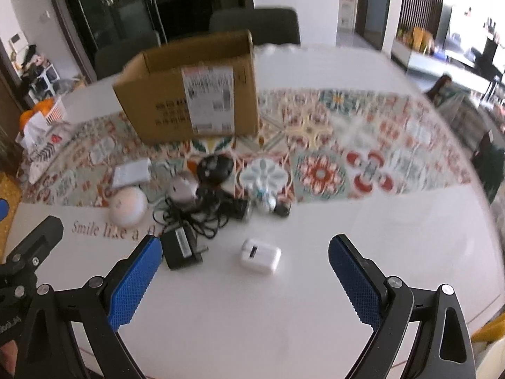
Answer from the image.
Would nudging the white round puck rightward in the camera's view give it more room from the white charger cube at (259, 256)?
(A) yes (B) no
B
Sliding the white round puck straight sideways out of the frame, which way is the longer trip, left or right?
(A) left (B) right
B
